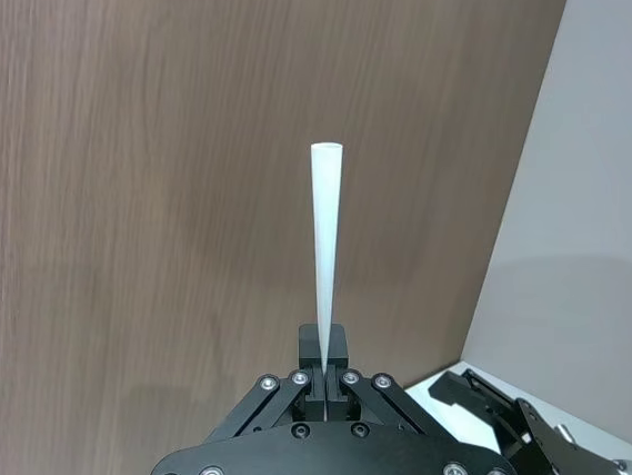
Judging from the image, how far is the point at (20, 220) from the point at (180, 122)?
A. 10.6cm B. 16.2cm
A
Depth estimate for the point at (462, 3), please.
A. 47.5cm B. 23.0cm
A
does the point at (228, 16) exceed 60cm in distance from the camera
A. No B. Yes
A
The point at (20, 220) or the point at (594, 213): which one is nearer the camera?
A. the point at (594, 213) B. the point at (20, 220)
B
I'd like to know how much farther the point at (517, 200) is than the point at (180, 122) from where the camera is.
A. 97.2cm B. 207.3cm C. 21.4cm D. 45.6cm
D
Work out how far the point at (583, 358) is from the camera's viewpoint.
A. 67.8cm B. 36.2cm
A
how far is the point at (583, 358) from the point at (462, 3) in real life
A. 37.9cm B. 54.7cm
B
